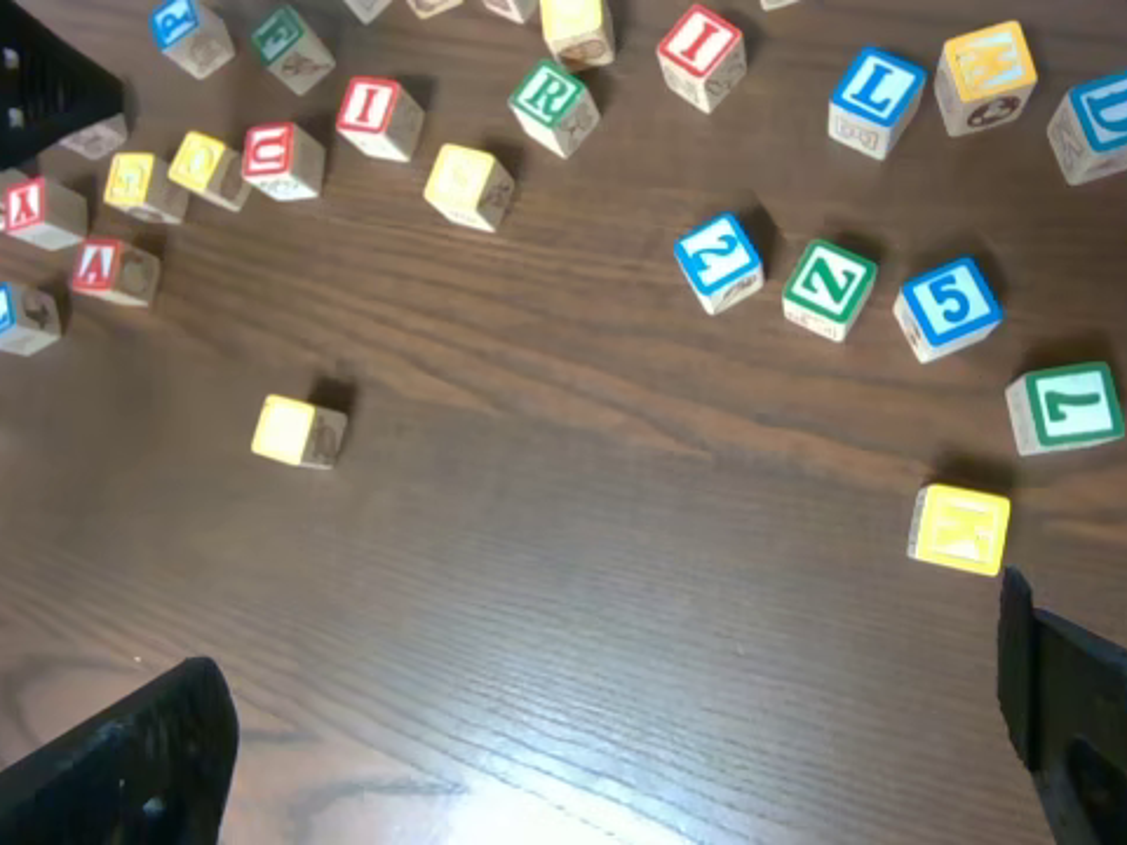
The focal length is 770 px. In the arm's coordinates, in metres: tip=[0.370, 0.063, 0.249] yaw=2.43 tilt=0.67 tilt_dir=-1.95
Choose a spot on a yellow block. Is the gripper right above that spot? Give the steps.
Yellow block: at (991, 66)
Going straight down, the gripper lands at: (739, 610)
Gap right in the image ≈ 0.114 m
Gap up in the image ≈ 0.225 m
Image right, in the arm's axes = (cos(yaw), sin(yaw)) = (cos(2.43), sin(2.43)) = (-0.757, 0.653)
Image up, in the arm's axes = (-sin(yaw), cos(yaw)) = (-0.653, -0.757)
Move = gap right × image right + gap up × image up = 0.114 × (-0.757, 0.653) + 0.225 × (-0.653, -0.757) = (-0.233, -0.096) m
New position = tip + move = (0.370, 0.063) + (-0.233, -0.096) = (0.137, -0.033) m
Distance to move = √((-0.233)² + (-0.096)²) = 0.252 m
Lined up (within 0.02 m)? 0.252 ≥ 0.02, so no
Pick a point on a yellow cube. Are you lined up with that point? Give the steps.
Yellow cube: at (961, 517)
Going straight down, the gripper lands at: (739, 610)
Gap right in the image ≈ 0.089 m
Gap up in the image ≈ 0.038 m
Image right, in the arm's axes = (cos(yaw), sin(yaw)) = (cos(2.43), sin(2.43)) = (-0.757, 0.653)
Image up, in the arm's axes = (-sin(yaw), cos(yaw)) = (-0.653, -0.757)
Move = gap right × image right + gap up × image up = 0.089 × (-0.757, 0.653) + 0.038 × (-0.653, -0.757) = (-0.092, 0.029) m
New position = tip + move = (0.370, 0.063) + (-0.092, 0.029) = (0.278, 0.092) m
Distance to move = √((-0.092)² + 0.029²) = 0.096 m
Lined up (within 0.02 m)? 0.096 ≥ 0.02, so no
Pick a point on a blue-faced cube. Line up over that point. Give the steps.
Blue-faced cube: at (717, 249)
Going straight down, the gripper lands at: (739, 610)
Gap right in the image ≈ -0.003 m
Gap up in the image ≈ 0.156 m
Image right, in the arm's axes = (cos(yaw), sin(yaw)) = (cos(2.43), sin(2.43)) = (-0.757, 0.653)
Image up, in the arm's axes = (-sin(yaw), cos(yaw)) = (-0.653, -0.757)
Move = gap right × image right + gap up × image up = -0.003 × (-0.757, 0.653) + 0.156 × (-0.653, -0.757) = (-0.100, -0.120) m
New position = tip + move = (0.370, 0.063) + (-0.100, -0.120) = (0.270, -0.057) m
Distance to move = √((-0.100)² + (-0.120)²) = 0.156 m
Lined up to begin with (within 0.02 m)? 0.156 ≥ 0.02, so no
